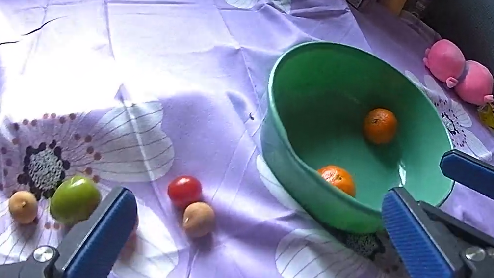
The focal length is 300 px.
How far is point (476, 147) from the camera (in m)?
0.45
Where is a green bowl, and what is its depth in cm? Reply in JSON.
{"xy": [286, 98], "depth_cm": 33.1}
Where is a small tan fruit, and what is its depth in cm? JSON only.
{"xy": [23, 206], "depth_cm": 16.4}
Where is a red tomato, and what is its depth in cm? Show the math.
Pixel: (184, 190)
Opposite edges: (178, 176), (191, 203)
Size in pixels = √((191 − 178)² + (203 − 176)²) = 30 px
True size ≈ 2.4 cm
Distance = focal length × true size / size in pixels = 300 × 2.4 / 30 = 24.0 cm
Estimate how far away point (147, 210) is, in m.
0.22
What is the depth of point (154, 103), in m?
0.26
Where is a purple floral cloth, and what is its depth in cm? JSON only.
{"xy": [165, 19], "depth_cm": 38.7}
